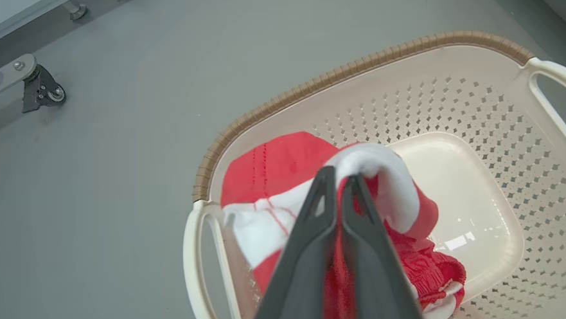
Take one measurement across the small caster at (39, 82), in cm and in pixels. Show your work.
Real size ≈ 6.1 cm
Edge pixels: (36, 66), (44, 105)
Apparent size = sqrt((44 - 36)^2 + (105 - 66)^2) = 40 px
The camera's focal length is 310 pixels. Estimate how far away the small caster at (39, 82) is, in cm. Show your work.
Distance from the camera = focal length * real size / apparent size = 310 * 6.1 / 40 = 47.3 cm
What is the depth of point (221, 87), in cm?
49.1
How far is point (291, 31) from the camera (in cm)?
50.5
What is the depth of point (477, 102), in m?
0.311
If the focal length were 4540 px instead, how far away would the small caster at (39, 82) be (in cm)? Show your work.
Distance from the camera = focal length * real size / apparent size = 4540 * 6.1 / 40 = 692.4 cm
